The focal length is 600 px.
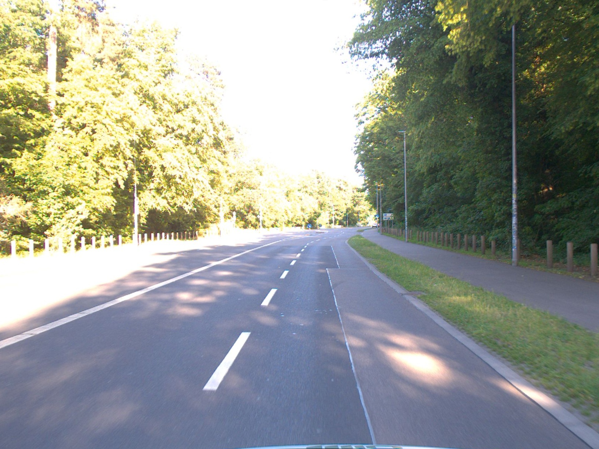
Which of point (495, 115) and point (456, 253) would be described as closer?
point (495, 115)

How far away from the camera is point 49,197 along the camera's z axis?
3591 cm

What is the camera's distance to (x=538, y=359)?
6863mm

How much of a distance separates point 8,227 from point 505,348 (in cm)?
2915

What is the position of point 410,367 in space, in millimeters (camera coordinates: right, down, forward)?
(1239, 1519, 6685)

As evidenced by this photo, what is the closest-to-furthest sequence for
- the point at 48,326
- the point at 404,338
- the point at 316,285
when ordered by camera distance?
the point at 404,338
the point at 48,326
the point at 316,285

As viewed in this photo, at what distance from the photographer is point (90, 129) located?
39.9 meters

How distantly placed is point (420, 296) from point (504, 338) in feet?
16.8

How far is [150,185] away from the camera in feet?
169

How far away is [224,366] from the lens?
263 inches

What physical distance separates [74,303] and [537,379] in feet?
29.5

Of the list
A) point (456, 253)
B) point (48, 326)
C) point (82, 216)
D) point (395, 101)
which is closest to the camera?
point (48, 326)

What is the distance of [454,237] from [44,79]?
25.8 meters

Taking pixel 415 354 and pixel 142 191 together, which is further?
pixel 142 191

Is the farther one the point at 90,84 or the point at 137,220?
the point at 137,220

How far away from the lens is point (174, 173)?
4789 centimetres

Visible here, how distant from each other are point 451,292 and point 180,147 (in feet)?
139

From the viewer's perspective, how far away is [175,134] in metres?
51.1

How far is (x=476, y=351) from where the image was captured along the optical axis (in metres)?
7.51

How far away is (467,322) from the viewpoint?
9641mm

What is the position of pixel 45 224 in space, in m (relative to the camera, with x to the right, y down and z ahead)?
(-14.81, 0.00, 35.83)

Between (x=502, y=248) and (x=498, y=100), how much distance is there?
8123 mm

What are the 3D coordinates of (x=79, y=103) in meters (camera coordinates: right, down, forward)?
(-13.15, -6.92, 36.66)
